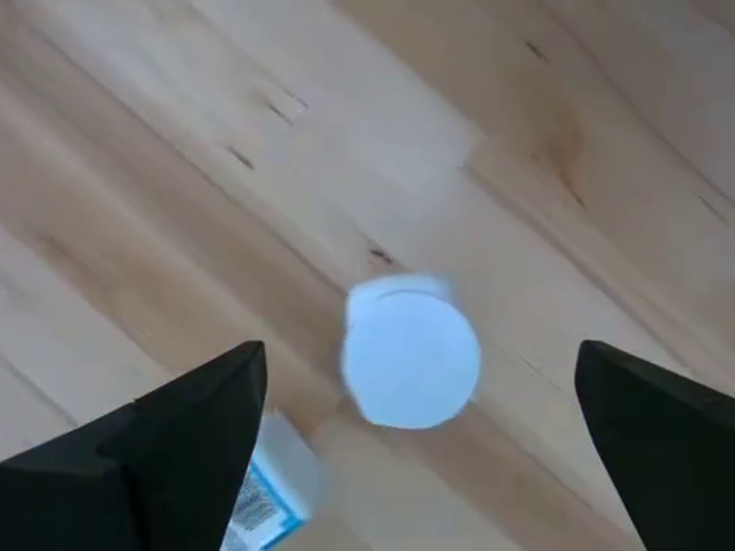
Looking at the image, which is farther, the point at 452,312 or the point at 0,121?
the point at 0,121

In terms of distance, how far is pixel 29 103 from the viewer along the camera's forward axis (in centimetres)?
22.5

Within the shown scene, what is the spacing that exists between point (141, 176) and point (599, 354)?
204 millimetres

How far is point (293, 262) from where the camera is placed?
224 millimetres

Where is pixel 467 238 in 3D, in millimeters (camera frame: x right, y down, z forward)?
(45, -17, 224)

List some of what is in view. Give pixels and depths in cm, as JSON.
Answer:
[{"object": "upright white bottle", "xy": [409, 351], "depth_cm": 14.2}]

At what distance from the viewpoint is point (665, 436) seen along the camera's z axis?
0.077 metres

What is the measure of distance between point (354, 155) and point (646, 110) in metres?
0.136

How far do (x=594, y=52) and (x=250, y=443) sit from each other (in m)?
0.226

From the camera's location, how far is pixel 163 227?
224 mm

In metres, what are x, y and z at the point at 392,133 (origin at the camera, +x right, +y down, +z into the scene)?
(0.012, -0.064, 0.225)

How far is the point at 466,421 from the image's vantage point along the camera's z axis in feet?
0.730

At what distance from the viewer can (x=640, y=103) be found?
22.5cm

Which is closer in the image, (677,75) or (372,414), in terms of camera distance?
(372,414)

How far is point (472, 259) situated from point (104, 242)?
166 millimetres

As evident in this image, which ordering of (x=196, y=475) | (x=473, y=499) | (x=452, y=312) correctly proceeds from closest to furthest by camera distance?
(x=196, y=475), (x=452, y=312), (x=473, y=499)

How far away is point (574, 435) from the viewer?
0.729ft

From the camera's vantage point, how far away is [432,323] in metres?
0.142
